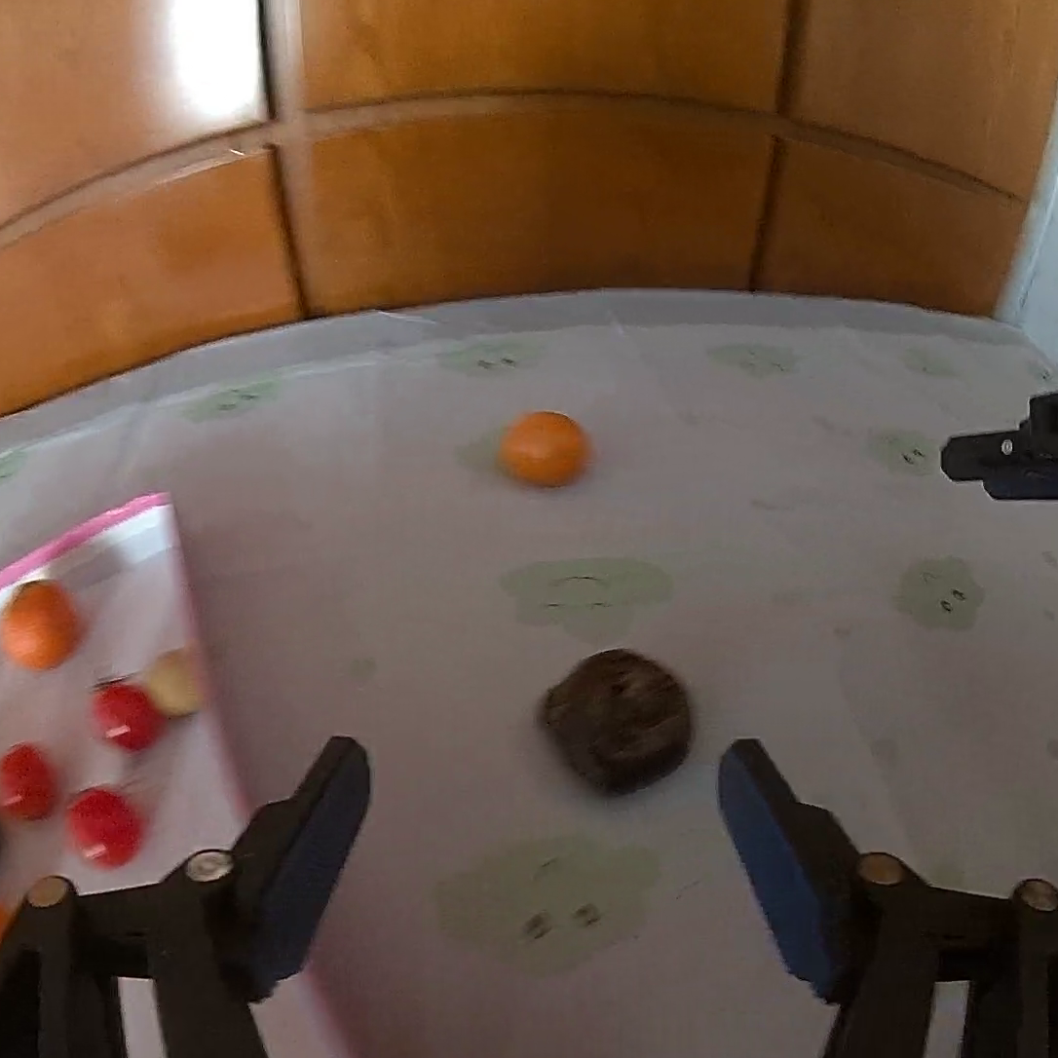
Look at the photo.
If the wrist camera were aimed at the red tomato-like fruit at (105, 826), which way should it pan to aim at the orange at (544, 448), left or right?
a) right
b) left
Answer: a) right
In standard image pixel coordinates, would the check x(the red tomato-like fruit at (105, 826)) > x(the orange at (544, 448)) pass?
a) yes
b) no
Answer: b) no
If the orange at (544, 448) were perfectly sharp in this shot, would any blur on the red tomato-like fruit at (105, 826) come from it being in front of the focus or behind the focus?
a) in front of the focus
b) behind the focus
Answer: a) in front of the focus
